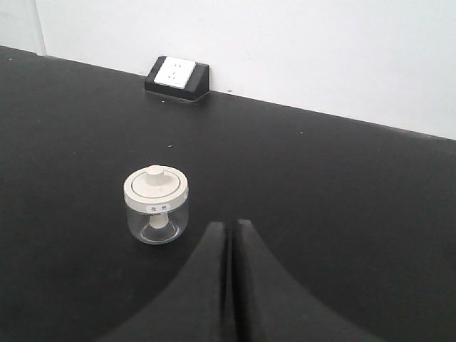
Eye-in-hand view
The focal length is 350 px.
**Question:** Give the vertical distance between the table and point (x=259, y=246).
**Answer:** about 0.280 meters

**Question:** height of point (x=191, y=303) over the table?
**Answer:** about 0.289 meters

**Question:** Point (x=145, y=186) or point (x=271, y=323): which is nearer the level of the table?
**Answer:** point (x=145, y=186)

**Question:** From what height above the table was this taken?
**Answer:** about 0.355 meters

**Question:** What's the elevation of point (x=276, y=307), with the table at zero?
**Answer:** about 0.292 meters

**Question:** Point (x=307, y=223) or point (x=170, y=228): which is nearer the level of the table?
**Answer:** point (x=307, y=223)

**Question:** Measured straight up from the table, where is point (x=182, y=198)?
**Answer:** about 0.074 meters

